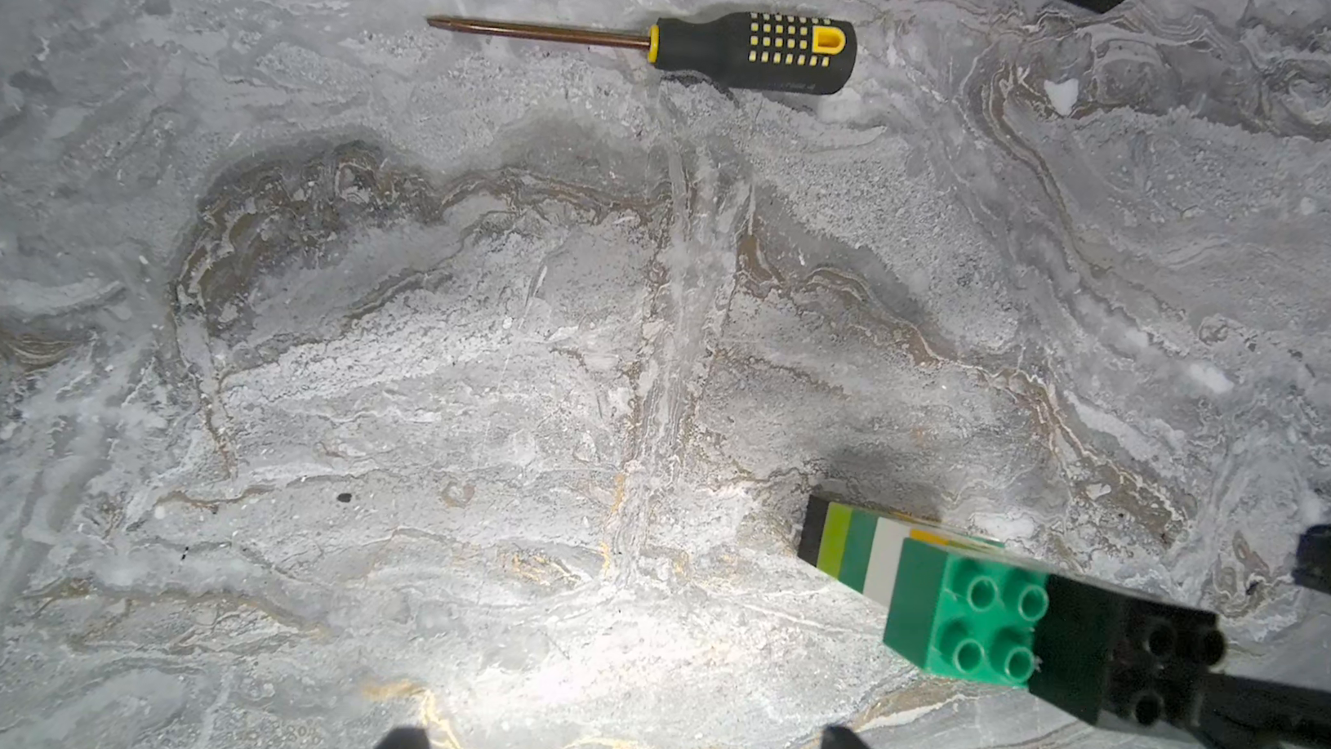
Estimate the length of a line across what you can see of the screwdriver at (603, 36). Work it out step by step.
True span ≈ 18.9 cm
Opposite edges: (428, 20), (855, 60)
Apparent span = sqrt((855 - 428)^2 + (60 - 20)^2) = 429 px
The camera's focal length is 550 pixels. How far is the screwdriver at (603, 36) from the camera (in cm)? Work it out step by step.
Distance = focal length * true span / apparent span = 550 * 18.9 / 429 = 24.2 cm
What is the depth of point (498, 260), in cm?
25.1
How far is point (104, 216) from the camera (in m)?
0.225
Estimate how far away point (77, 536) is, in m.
0.231
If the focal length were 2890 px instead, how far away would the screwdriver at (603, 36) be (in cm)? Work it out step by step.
Distance = focal length * true span / apparent span = 2890 * 18.9 / 429 = 127.3 cm
